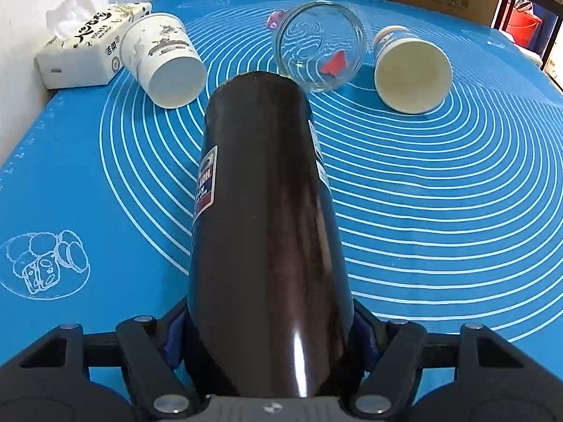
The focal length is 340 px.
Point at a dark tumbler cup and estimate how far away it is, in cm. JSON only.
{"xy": [264, 217], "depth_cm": 11.8}
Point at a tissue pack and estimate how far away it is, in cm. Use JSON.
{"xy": [86, 47], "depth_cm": 26.4}
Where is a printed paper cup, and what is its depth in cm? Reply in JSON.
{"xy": [164, 56], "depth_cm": 23.3}
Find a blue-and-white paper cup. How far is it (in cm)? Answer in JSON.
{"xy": [409, 70], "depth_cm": 25.2}
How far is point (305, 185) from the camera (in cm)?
13.3
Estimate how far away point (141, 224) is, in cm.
19.9
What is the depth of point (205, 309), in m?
0.104
